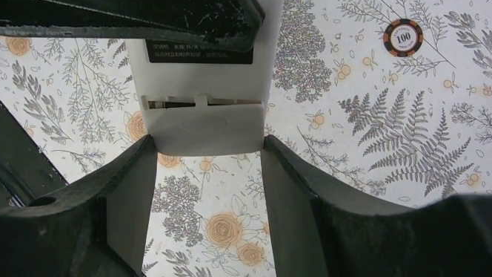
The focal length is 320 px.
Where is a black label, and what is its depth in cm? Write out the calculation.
Pixel: (198, 53)
Edge pixels: (147, 51), (252, 53)
Apparent span = √((252 - 147)² + (53 - 51)²) = 105 px
Real span ≈ 3.5 cm
Depth = focal length · real span / apparent span = 320 · 3.5 / 105 = 10.7 cm
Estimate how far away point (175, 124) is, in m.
0.131
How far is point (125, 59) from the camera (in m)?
0.356
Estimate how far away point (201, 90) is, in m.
0.119
